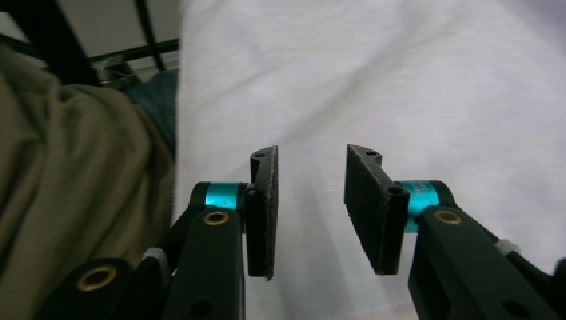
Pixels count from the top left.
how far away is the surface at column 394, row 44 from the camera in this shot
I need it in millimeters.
224
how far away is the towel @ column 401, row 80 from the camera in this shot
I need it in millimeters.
201
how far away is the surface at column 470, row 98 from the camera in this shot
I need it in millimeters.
183
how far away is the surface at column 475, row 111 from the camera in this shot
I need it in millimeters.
177
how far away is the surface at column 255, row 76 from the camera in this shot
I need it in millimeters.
223
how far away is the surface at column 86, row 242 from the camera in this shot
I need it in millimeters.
221
